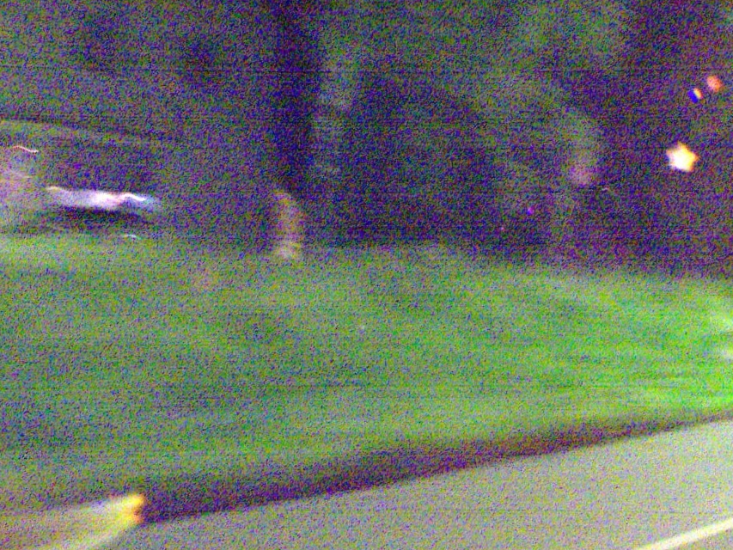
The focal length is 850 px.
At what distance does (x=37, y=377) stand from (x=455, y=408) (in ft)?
10.2

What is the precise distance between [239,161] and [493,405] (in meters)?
16.8

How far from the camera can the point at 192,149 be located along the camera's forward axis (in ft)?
72.0

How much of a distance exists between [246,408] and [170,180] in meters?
16.3

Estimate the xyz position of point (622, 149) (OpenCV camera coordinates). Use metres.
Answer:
(5.47, -2.57, 17.95)

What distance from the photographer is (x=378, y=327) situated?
817 cm

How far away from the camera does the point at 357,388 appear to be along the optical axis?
6.98 meters

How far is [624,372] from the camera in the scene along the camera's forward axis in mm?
8640

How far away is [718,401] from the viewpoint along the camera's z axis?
27.0 feet

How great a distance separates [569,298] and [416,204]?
10107 mm

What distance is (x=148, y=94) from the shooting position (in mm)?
21287

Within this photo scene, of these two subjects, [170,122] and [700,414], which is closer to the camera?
[700,414]

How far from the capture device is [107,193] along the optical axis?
68.4 feet

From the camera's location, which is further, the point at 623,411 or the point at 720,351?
the point at 720,351

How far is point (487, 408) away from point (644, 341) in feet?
12.9

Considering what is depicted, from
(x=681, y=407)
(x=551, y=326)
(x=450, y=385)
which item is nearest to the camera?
(x=450, y=385)

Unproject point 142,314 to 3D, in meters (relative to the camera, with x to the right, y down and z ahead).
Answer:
(-1.76, 0.31, 6.84)

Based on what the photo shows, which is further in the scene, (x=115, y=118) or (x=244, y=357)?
(x=115, y=118)

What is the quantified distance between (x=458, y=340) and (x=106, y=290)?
3.34 meters

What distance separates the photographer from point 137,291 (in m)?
7.63

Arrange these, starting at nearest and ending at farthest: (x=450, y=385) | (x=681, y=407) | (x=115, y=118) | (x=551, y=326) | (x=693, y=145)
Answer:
1. (x=450, y=385)
2. (x=681, y=407)
3. (x=551, y=326)
4. (x=693, y=145)
5. (x=115, y=118)

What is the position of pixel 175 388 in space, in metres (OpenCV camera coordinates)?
(-1.40, 0.80, 6.37)

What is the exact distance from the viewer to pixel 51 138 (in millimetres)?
19831
